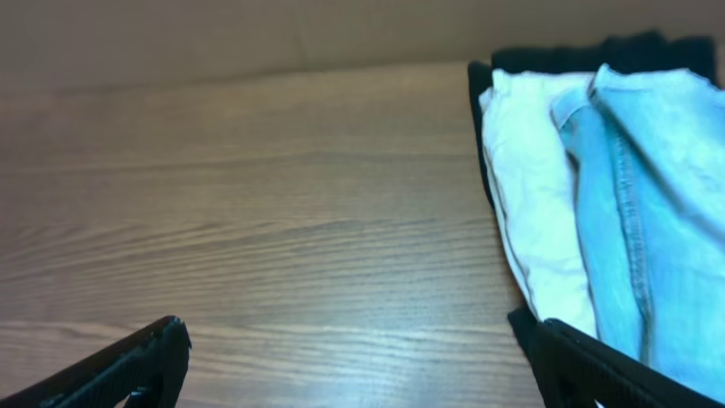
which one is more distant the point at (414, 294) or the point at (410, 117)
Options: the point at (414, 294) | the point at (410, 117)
the point at (410, 117)
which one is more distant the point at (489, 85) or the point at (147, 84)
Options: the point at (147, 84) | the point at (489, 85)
the point at (147, 84)
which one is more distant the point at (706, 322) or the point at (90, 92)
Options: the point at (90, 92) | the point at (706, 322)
the point at (90, 92)
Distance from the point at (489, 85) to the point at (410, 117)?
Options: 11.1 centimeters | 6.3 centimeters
11.1 centimeters
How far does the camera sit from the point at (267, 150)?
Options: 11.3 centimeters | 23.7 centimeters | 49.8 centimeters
49.8 centimeters
